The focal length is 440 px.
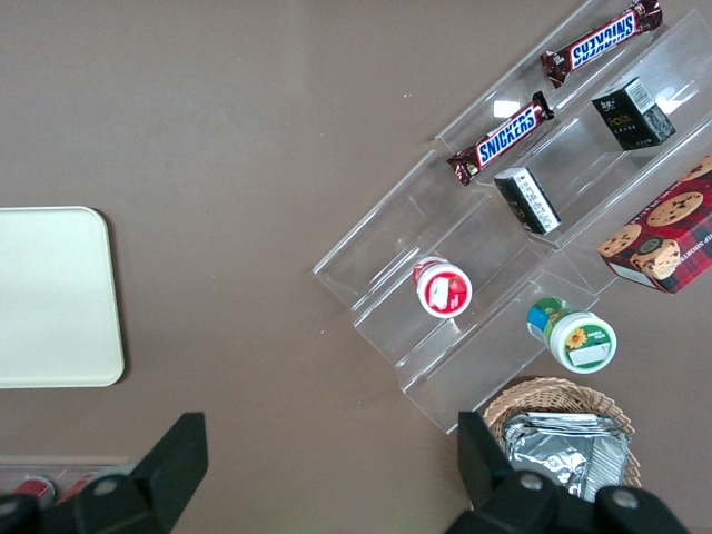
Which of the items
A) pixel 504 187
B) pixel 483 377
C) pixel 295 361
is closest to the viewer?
pixel 504 187

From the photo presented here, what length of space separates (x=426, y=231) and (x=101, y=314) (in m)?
0.469

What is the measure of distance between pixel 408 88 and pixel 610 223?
0.959ft

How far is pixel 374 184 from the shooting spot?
0.593 m

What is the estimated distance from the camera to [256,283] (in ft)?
2.024

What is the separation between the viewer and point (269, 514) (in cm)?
67.5

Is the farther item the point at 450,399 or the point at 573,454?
the point at 573,454

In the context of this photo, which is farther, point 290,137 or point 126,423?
point 126,423

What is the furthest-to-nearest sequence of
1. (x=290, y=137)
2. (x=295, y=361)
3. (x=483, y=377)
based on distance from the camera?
(x=295, y=361) → (x=290, y=137) → (x=483, y=377)

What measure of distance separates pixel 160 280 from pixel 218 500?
1.124 feet

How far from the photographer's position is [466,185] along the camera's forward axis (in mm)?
575

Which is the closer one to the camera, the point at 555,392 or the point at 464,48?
the point at 464,48

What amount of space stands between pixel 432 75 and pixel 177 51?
32.7cm

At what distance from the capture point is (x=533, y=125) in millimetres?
488

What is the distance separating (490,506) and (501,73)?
0.580m

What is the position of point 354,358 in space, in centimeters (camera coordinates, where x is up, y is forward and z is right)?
(-13.7, 63.5, -1.2)

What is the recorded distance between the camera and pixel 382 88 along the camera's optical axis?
57.2 centimetres

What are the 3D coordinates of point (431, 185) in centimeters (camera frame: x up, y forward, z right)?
(10.5, 59.0, 9.1)

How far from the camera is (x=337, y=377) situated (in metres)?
0.639

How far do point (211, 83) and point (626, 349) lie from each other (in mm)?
672

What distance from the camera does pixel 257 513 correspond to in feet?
2.213

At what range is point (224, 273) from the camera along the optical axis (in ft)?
2.019

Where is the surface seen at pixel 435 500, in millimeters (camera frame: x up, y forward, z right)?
(-359, 674, 110)
